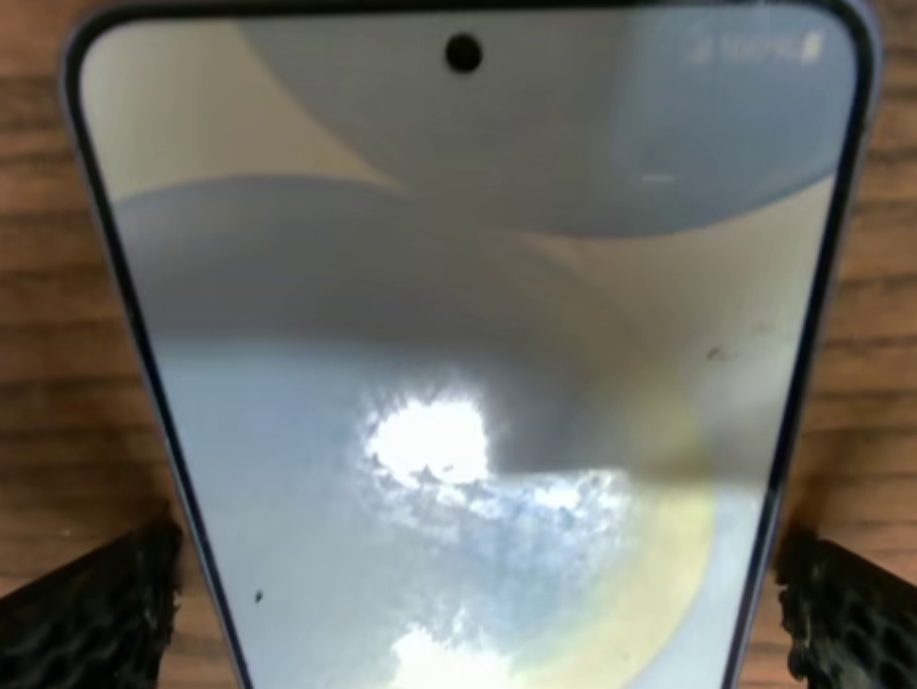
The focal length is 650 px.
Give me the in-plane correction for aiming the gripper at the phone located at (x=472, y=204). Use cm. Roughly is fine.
0 centimetres to the left and 6 centimetres up
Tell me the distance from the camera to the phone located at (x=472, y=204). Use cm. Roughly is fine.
approx. 6 centimetres
